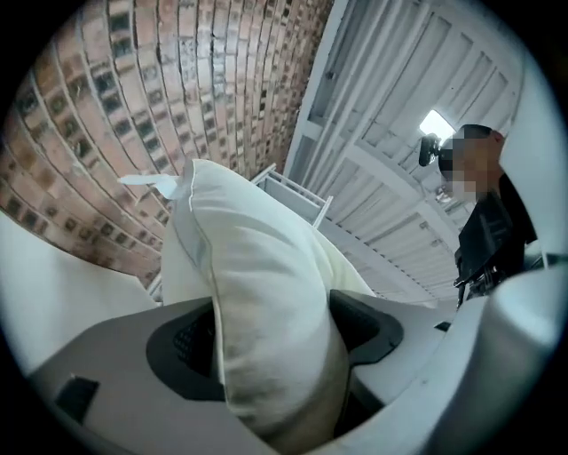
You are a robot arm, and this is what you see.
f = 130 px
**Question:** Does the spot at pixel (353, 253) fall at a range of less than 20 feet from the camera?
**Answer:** yes

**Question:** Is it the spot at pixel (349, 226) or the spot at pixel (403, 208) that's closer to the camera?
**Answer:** The spot at pixel (403, 208), I think.

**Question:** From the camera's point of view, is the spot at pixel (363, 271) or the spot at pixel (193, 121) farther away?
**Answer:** the spot at pixel (363, 271)

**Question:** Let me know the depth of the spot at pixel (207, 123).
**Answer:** Looks like 1.4 feet.

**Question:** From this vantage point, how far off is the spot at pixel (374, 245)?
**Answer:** Estimated at 8.3 feet.

